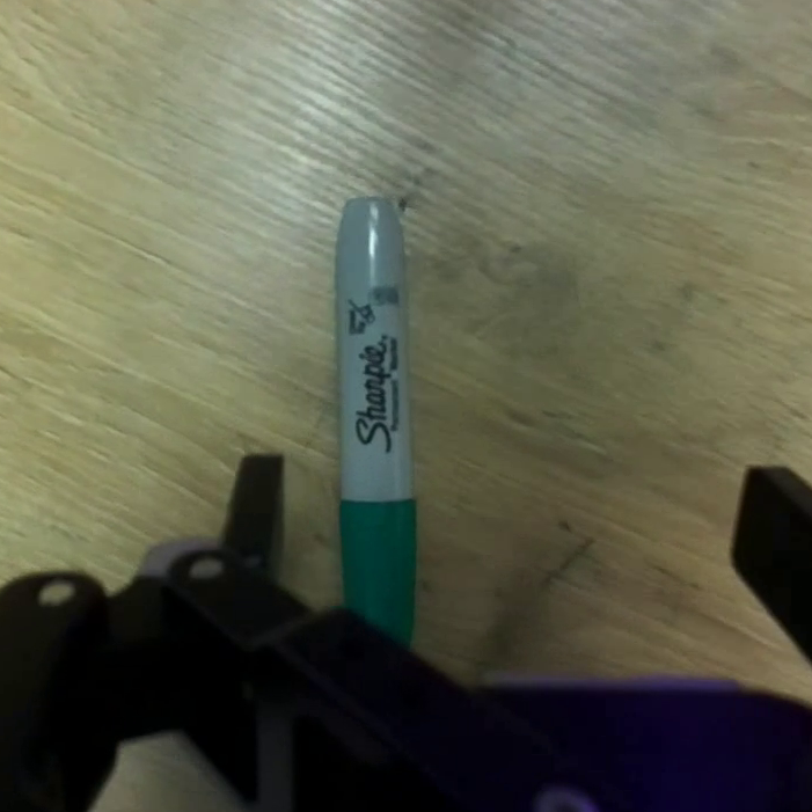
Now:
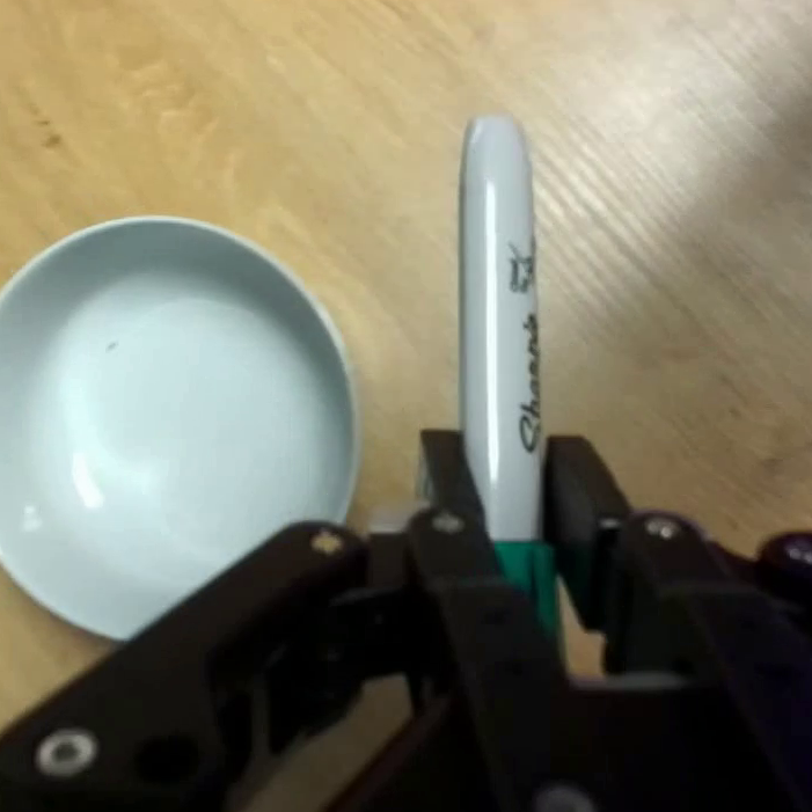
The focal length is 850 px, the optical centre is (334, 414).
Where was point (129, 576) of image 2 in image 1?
out of view
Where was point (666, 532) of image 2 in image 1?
on the gripper
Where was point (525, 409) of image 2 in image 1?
moved
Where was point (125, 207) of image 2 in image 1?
out of view
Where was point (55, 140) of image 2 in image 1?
out of view
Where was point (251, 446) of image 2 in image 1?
out of view
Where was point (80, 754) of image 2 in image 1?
on the gripper
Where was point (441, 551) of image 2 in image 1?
on the gripper
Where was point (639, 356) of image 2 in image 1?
hidden
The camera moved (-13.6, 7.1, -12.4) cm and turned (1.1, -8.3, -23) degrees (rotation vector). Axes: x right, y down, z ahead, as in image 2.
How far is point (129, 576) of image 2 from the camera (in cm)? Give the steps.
Same point in image 1: out of view, so can't triangulate
Depth ≈ 40.6 cm
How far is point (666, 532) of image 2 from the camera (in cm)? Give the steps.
Same point in image 1: it moves with the camera, so can't triangulate
Depth ≈ 12.6 cm
